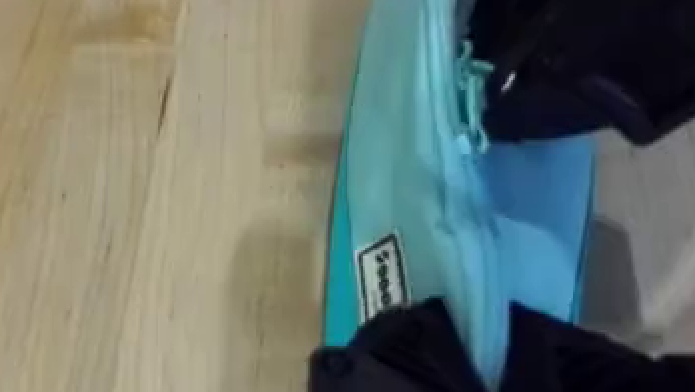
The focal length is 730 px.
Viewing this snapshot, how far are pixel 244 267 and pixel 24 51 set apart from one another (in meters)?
0.148

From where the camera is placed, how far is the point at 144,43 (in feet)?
1.080

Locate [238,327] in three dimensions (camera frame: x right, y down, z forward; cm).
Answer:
(-4.0, 4.8, 26.3)

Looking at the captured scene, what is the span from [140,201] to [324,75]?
0.097 meters

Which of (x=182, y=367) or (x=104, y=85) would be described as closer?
(x=182, y=367)

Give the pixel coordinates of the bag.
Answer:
(522,241)

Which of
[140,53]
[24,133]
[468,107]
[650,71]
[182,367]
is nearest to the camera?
[650,71]

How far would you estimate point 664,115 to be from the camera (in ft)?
0.554

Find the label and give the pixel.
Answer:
(384, 273)

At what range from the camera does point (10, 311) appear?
262 millimetres

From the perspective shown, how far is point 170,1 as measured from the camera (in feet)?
1.122

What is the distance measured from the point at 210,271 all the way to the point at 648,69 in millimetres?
169

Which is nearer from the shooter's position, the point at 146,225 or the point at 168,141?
the point at 146,225

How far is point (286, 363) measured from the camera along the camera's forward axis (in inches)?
10.11

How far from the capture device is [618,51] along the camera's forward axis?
0.534ft

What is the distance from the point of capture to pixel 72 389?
0.814 feet

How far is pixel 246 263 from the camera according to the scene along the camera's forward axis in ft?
0.907

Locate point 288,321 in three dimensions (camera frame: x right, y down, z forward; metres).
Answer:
(-0.022, 0.046, 0.265)

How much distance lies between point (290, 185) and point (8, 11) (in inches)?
6.37
